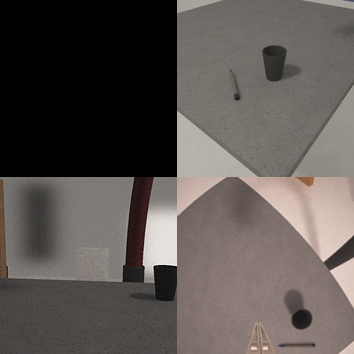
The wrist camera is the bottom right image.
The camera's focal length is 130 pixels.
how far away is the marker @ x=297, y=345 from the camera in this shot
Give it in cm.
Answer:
39.9
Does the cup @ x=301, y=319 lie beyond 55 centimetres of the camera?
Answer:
no
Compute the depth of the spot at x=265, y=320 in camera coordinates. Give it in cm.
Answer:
44.5
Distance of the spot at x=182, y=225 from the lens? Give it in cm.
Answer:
59.7
